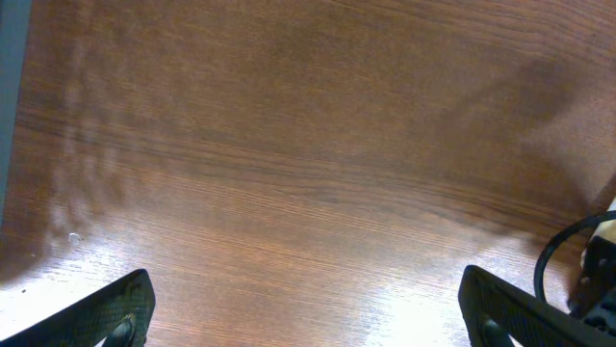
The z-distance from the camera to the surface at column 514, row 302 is 7 centimeters.
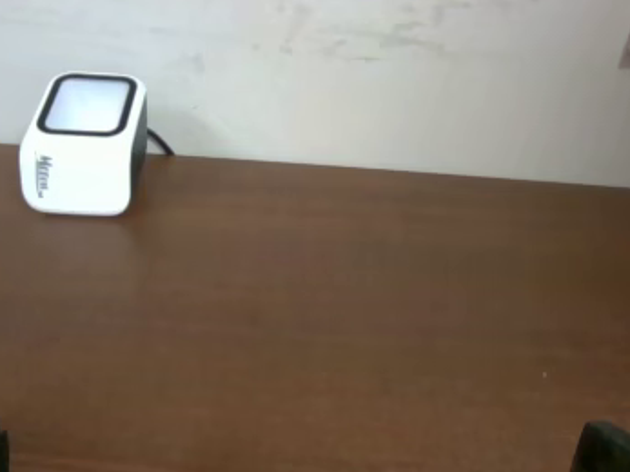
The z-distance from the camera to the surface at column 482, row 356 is 38 centimeters.
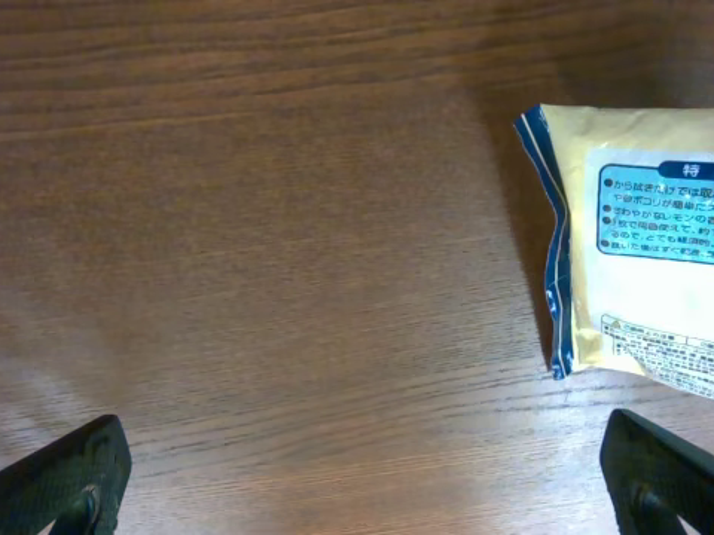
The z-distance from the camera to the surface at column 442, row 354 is 23 centimeters.
